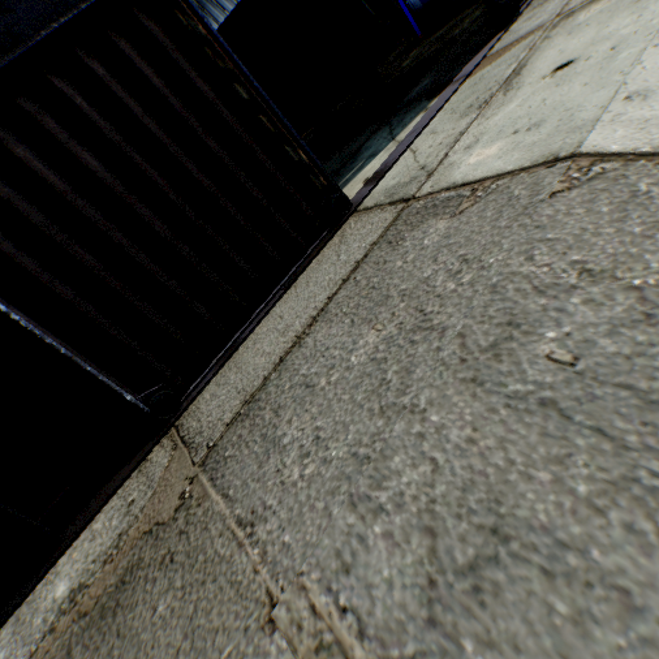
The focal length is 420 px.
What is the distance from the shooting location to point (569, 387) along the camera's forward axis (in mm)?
2569

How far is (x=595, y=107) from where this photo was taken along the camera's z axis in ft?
13.7

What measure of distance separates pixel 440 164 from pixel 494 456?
182 inches

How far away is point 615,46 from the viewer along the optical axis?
15.7ft

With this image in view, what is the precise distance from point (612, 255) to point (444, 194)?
2.45 meters

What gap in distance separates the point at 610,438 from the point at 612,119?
3.22 m

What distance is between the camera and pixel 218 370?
610cm

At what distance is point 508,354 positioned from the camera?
115 inches

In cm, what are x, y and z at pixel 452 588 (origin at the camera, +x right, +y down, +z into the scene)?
(64, 134, 224)

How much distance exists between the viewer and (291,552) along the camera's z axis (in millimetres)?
2869

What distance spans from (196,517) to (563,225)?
4.11 metres

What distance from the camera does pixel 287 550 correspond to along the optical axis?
9.54ft

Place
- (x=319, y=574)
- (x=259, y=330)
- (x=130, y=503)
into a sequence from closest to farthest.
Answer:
(x=319, y=574), (x=130, y=503), (x=259, y=330)

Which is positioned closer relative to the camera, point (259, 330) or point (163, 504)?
point (163, 504)

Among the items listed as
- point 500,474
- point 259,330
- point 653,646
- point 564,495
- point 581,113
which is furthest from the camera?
point 259,330

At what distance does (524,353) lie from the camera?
2860 millimetres

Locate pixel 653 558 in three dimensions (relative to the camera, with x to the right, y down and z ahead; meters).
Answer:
(1.44, 1.01, 1.93)

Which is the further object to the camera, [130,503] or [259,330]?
[259,330]

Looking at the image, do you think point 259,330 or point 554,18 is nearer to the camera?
point 259,330

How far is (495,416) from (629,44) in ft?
15.6

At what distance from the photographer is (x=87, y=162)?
5185mm

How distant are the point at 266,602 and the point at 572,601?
1761 millimetres

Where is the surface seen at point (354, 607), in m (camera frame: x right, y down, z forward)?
(0.14, 1.57, 2.42)
